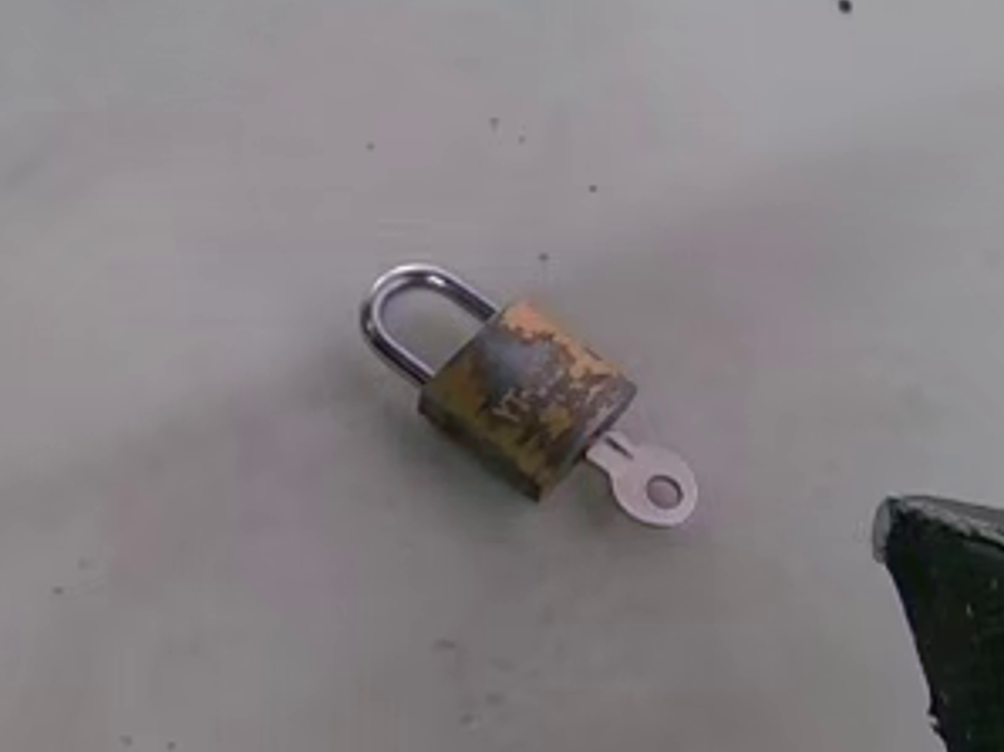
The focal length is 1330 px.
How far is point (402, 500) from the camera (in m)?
0.20
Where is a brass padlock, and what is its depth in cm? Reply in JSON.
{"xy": [520, 396], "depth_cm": 19.6}
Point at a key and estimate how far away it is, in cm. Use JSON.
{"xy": [655, 487], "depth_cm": 19.6}
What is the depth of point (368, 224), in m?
0.22
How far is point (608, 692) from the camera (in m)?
0.18
